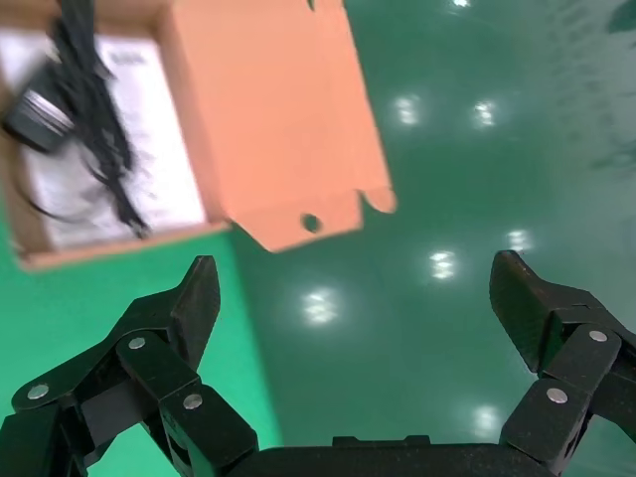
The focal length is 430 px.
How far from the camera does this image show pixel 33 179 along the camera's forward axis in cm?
38.4

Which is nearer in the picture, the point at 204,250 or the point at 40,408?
the point at 40,408

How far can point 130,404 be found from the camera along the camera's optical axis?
100 mm

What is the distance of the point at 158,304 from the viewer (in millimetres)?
117

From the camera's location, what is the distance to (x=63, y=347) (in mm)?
380

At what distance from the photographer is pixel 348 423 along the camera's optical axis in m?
0.533

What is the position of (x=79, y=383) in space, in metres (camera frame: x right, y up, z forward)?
(-0.049, -0.030, 0.090)

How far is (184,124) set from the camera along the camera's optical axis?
1.525 ft

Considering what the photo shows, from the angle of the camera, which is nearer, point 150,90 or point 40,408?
point 40,408

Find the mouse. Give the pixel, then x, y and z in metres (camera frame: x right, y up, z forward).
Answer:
(41, 115), at (-0.241, 0.107, 0.381)

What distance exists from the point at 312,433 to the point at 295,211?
260 millimetres

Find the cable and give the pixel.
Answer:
(96,110)

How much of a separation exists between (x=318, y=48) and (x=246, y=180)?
198mm

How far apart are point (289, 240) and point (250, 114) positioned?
0.457 ft

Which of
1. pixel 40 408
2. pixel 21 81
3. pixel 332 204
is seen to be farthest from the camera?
pixel 332 204

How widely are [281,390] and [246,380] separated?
4.6cm

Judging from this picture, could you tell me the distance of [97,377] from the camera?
9.5cm

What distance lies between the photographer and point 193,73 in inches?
17.18

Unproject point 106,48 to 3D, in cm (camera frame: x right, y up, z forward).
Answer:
(-21.3, 19.2, 44.1)
